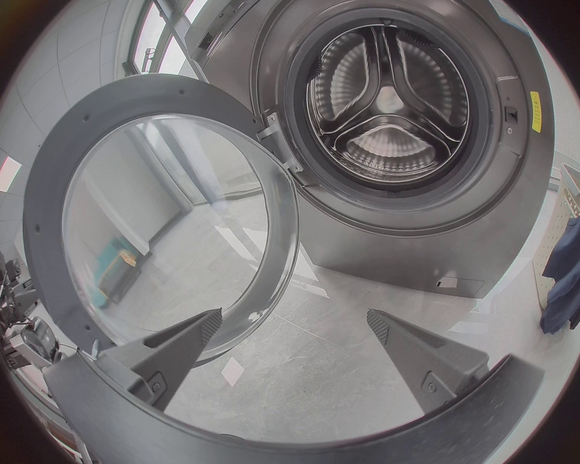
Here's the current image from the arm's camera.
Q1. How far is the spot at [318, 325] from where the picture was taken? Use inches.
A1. 18.0 in

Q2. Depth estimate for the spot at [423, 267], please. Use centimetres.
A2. 29.9 cm

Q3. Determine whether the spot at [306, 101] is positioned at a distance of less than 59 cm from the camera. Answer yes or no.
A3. yes

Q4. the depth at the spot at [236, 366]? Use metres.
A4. 0.438 m

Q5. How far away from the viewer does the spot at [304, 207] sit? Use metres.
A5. 0.393 m

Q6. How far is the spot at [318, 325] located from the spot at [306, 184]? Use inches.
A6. 16.7 in

